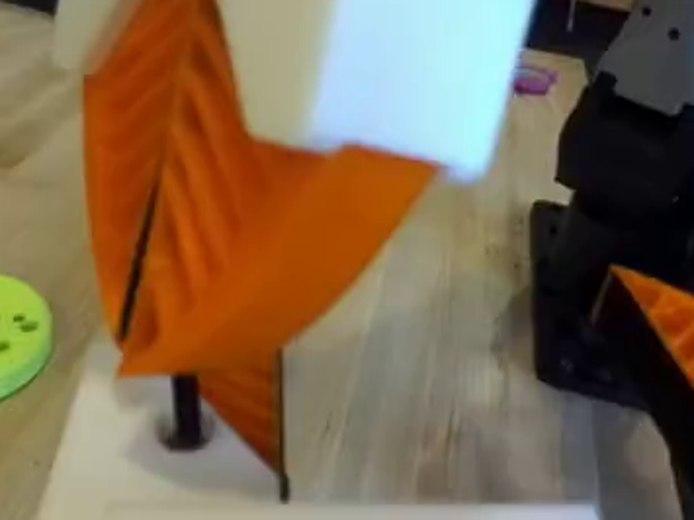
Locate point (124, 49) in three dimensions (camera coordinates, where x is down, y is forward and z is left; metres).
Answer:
(-0.045, 0.147, 0.047)

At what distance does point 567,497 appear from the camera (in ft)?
1.188

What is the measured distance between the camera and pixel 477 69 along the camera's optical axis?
4.04 inches

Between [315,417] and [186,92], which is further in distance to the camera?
[315,417]

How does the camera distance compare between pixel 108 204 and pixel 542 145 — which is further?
pixel 542 145

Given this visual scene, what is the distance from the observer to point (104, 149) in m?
0.152

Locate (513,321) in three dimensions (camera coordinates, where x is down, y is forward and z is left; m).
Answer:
(0.039, 0.466, -0.104)

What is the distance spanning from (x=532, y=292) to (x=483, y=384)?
0.099m

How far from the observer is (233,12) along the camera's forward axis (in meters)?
0.102

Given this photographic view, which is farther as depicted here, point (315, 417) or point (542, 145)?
point (542, 145)

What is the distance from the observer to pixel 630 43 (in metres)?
0.394

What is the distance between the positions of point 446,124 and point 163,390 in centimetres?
5.7

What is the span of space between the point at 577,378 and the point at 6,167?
41.8 cm

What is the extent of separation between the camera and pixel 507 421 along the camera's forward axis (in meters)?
0.395

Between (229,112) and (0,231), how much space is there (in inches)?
15.42

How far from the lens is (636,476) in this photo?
1.252 feet

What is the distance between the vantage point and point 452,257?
1.687 feet
